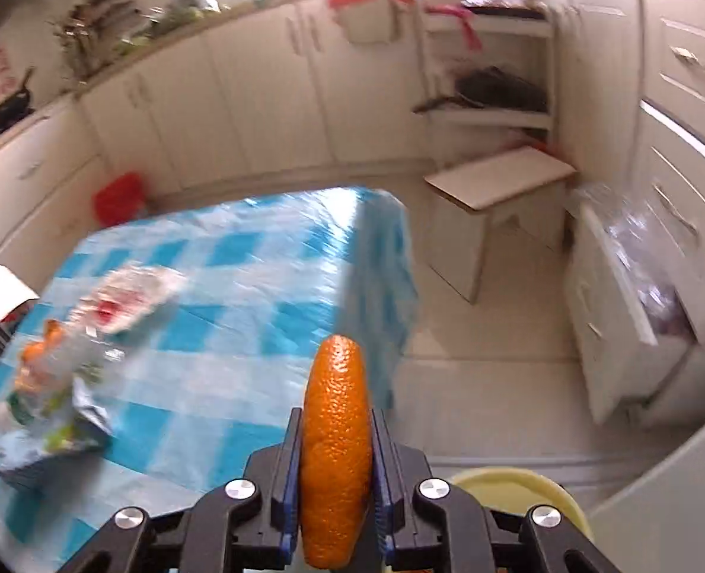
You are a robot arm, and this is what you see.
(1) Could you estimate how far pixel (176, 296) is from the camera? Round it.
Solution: 35 cm
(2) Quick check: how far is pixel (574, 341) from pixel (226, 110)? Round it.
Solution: 138 cm
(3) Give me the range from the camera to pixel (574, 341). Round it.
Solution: 71 cm
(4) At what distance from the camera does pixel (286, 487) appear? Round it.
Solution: 8 cm
